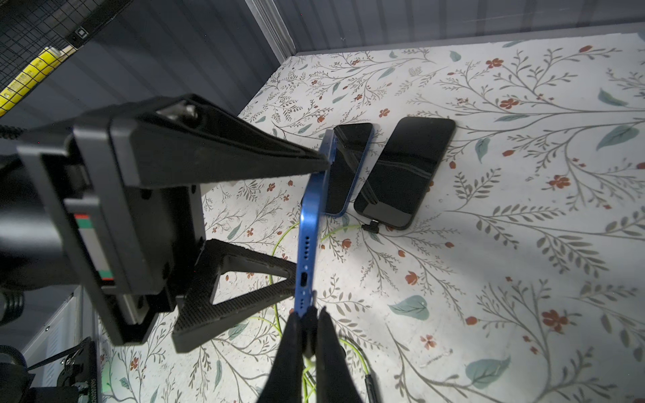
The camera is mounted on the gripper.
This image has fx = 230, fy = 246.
Set the gripper width for the black phone seen at (x=388, y=200): how wide is it in inches? Leave out the unit. -> 2.8
What's the overall length of the black phone seen at (x=388, y=200) in inches? Leave out the unit. -> 5.8
Measure the straight-line distance from the black phone seen at (x=388, y=200) to the blue-edged phone seen at (x=314, y=199). Answer in inches. Leave out the unit. -> 7.7
Could you estimate how far the blue-edged phone seen at (x=314, y=199) is from the camera in inches? Leave out the unit. -> 3.5
